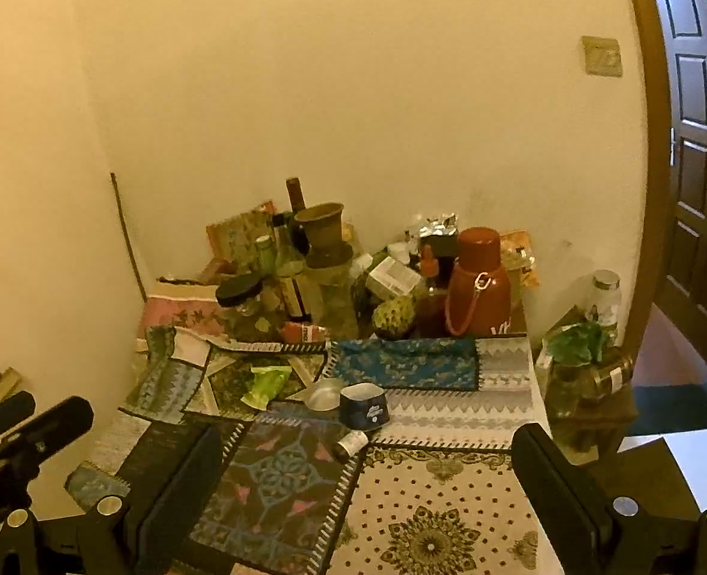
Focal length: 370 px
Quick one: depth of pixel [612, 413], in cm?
66.1 cm.
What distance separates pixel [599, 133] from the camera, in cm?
61.3 cm.
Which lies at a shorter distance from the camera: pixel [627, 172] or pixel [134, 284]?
Pixel [627, 172].
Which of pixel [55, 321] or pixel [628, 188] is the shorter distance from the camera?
Pixel [628, 188].
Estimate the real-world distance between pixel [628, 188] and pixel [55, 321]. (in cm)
153.6 cm.
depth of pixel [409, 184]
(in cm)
80.7 cm.
